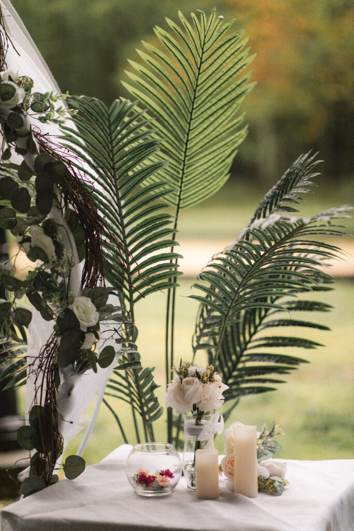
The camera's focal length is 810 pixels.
1. Looking at this picture, how long is the tall palm leaf at (193, 114)? Round it.
4 ft
2. Ignore everything else; how wide is the tall palm leaf at (193, 114)? Round it.
1 ft
3. checking depth order, the tall palm leaf at (193, 114) or the white pillar candle at (245, 461) nearer the camera?
The white pillar candle
4. 0.31 ft of clearance, enough for the white pillar candle at (245, 461)? (yes/no)
Yes
